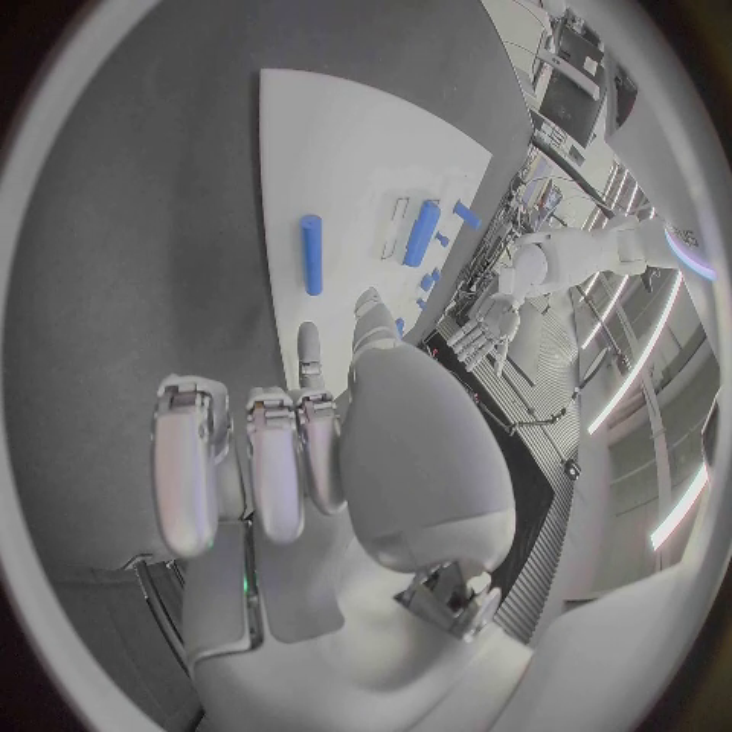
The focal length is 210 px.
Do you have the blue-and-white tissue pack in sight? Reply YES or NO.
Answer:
NO
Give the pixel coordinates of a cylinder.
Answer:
(311, 253)
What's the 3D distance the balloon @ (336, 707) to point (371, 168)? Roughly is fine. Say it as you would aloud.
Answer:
balloon not found
